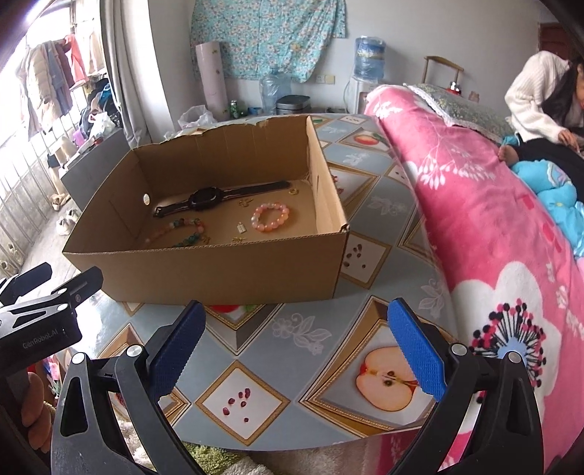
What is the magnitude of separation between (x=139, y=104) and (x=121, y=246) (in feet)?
5.808

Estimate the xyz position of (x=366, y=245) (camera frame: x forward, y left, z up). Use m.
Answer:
(0.272, -0.092, -0.010)

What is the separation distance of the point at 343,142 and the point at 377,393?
1.473 feet

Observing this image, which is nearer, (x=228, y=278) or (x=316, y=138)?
(x=228, y=278)

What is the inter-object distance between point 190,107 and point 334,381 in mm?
2142

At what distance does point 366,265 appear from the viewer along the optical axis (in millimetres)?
255

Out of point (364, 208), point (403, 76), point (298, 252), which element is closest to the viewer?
point (298, 252)

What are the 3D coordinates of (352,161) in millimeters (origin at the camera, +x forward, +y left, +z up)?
(393, -112, 140)

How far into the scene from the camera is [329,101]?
1.824m

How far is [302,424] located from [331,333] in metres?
0.097

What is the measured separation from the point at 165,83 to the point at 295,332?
1.889 m

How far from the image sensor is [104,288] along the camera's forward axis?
0.675 feet

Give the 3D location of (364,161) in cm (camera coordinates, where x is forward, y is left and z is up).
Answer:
(39.4, -13.5, 14.3)

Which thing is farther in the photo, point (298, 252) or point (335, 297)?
point (335, 297)

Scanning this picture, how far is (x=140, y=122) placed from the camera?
1.379 metres

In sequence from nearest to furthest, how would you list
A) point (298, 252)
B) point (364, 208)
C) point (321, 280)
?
point (298, 252), point (321, 280), point (364, 208)

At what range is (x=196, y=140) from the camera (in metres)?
0.300

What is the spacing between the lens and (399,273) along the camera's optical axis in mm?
242

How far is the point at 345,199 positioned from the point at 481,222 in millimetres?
217

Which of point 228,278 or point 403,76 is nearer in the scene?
point 228,278

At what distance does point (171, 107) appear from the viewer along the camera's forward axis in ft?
4.561

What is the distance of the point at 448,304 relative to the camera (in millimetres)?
210

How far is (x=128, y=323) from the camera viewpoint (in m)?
0.219
